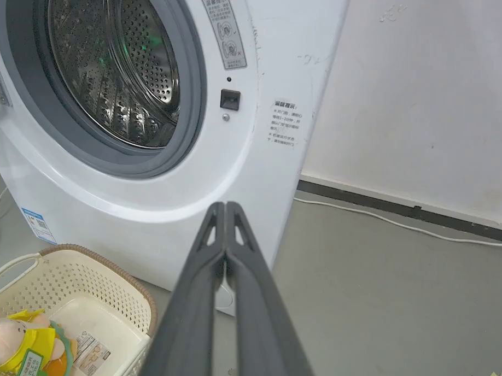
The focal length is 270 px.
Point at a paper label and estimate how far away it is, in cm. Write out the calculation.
Location: (92, 356)
Endpoints: (77, 344), (101, 365)
Span in pixels = √((101 - 77)² + (365 - 344)²) = 32 px
Physical span ≈ 6.6 cm
Depth = focal length · physical span / span in pixels = 270 · 6.6 / 32 = 55.7 cm
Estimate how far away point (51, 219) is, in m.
0.617
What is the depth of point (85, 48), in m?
0.446
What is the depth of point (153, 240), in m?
0.505
